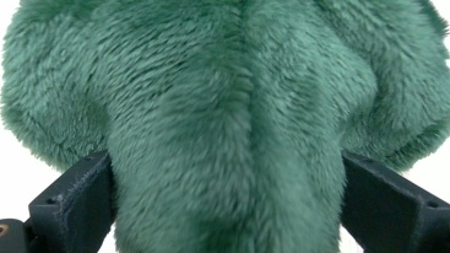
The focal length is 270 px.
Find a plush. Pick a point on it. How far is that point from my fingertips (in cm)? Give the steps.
Where the fingertips would meet: pixel (223, 162), depth: about 11.2 cm
Plush: pixel (228, 123), depth: about 6.9 cm
Ahead = object depth - fingertip depth = 6.9 - 11.2 = -4.3 cm
Right of the fingertips: about -0.3 cm
Down from the fingertips: about -1.3 cm
Total distance = sqrt(ahead^2 + right^2 + down^2) = sqrt((-4.3)^2 + (-0.3)^2 + (-1.3)^2) = 4.5 cm
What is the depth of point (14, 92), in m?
0.089
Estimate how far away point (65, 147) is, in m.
0.097
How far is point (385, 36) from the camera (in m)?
0.087
